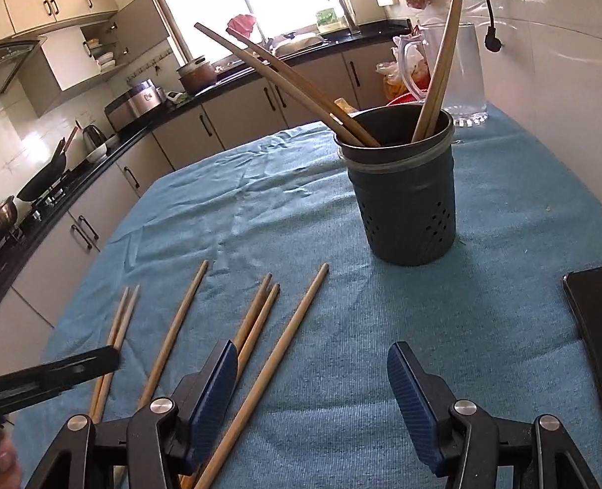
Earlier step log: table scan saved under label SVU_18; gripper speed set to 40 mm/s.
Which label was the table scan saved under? SVU_18
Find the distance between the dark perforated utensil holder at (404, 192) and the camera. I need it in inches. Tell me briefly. 6.9 inches or so.
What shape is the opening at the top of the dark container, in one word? Round
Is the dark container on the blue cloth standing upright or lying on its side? Standing upright
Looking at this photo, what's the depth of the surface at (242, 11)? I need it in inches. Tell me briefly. Estimated at 59.7 inches.
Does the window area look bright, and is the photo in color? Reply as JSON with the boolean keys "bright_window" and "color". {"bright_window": true, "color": true}
